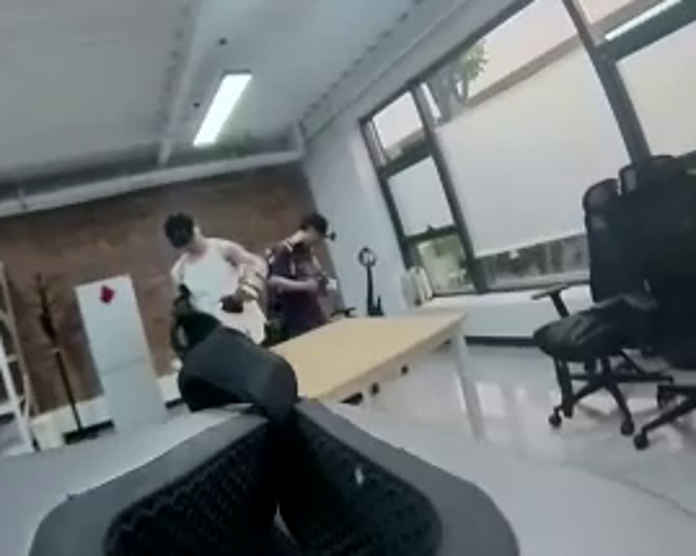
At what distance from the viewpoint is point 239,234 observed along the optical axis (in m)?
4.60

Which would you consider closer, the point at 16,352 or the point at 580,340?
the point at 580,340

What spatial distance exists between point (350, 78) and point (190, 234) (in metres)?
2.69

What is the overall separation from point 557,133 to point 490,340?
1817 millimetres

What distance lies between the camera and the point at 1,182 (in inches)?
117.72

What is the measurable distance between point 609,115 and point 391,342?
2152 mm

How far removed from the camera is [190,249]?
2.02m

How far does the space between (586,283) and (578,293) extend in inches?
4.88

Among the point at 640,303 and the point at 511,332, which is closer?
the point at 640,303

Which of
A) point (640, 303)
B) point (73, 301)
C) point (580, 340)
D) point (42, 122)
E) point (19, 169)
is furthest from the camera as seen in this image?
point (73, 301)

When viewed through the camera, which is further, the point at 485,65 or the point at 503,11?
the point at 485,65

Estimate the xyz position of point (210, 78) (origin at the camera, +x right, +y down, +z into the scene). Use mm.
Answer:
(-1137, -1684, 2872)

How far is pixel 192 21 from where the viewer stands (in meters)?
1.86

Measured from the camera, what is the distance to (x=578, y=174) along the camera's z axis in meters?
2.64

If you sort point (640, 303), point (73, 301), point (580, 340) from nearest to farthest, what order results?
point (640, 303) → point (580, 340) → point (73, 301)

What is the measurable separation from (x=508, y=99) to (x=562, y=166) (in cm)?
68.3

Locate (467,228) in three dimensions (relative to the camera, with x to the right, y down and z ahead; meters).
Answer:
(1.122, -0.442, 3.629)

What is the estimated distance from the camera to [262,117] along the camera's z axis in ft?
13.80

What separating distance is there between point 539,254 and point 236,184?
345.8 centimetres

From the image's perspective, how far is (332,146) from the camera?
14.768ft

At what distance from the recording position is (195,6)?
5.753 feet

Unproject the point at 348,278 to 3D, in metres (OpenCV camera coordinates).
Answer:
(0.005, 0.003, 5.062)

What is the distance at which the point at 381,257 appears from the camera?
4.41m
